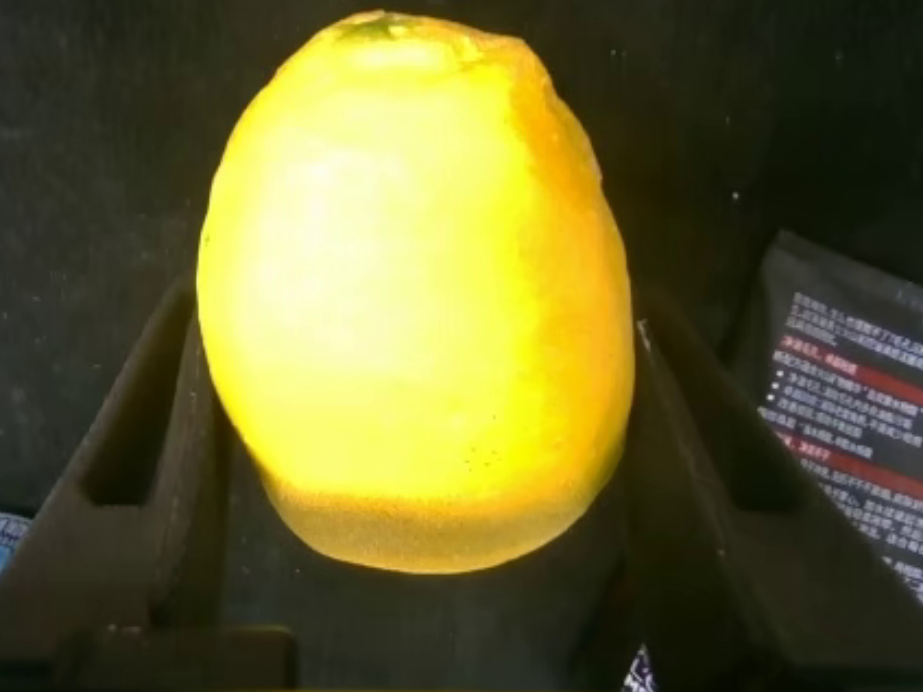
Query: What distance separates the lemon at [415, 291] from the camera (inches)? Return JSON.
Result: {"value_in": 3.4}
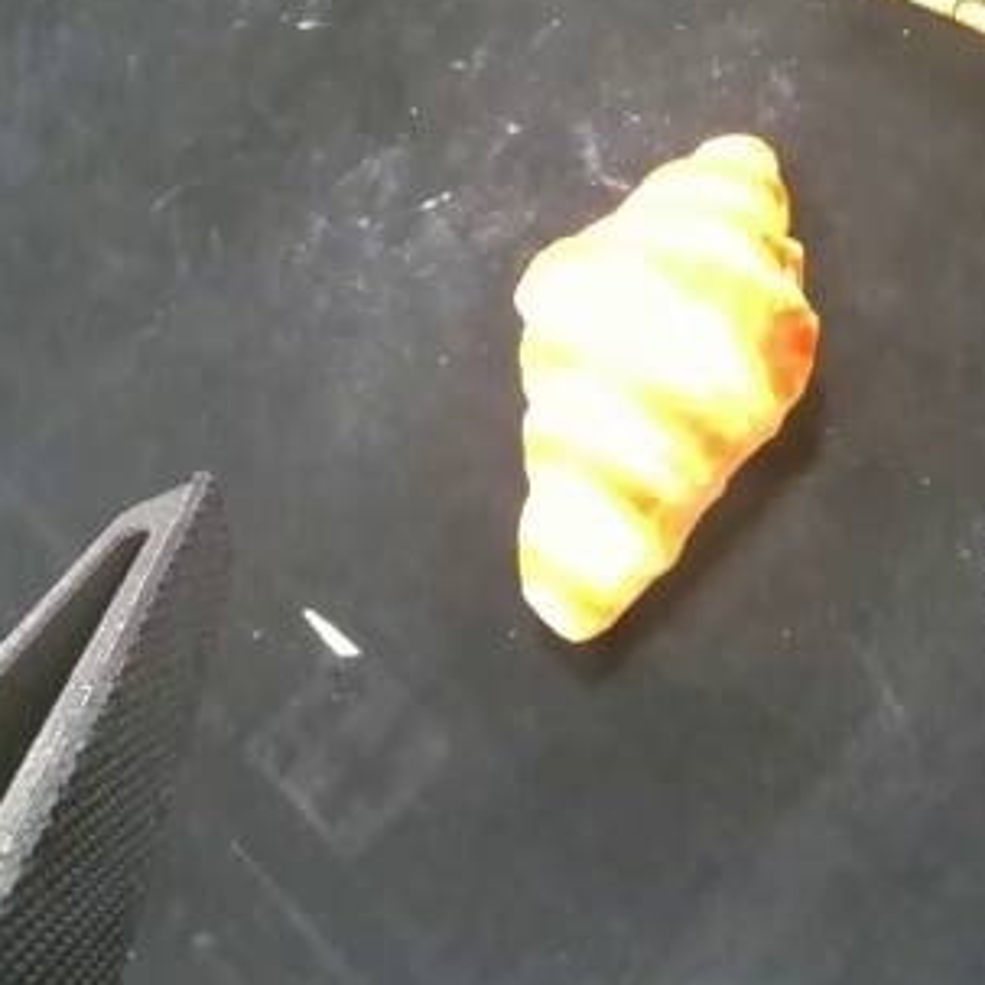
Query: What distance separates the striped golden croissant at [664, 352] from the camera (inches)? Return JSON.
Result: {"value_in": 10.7}
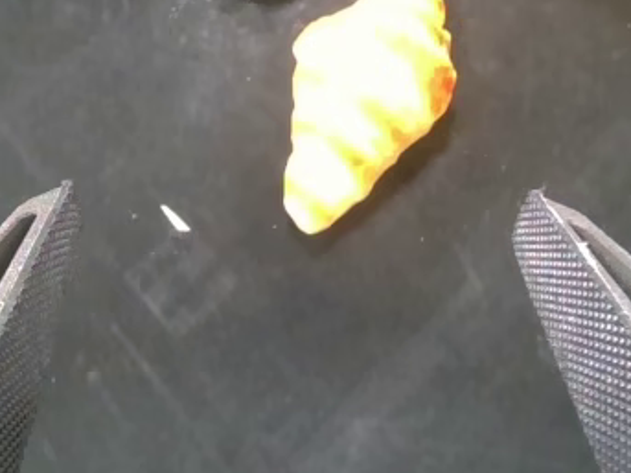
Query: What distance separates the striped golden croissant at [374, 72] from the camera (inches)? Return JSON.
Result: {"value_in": 11.3}
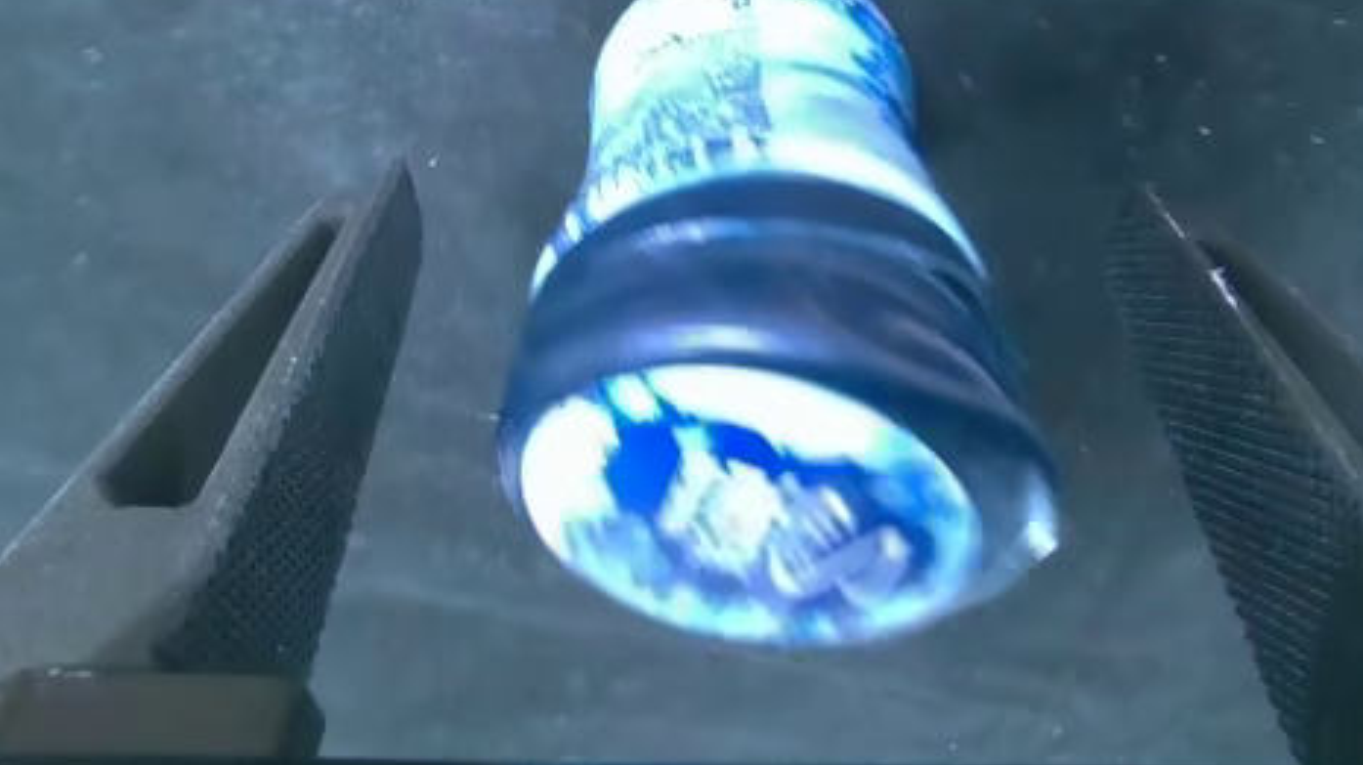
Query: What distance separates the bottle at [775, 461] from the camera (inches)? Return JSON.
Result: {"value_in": 3.0}
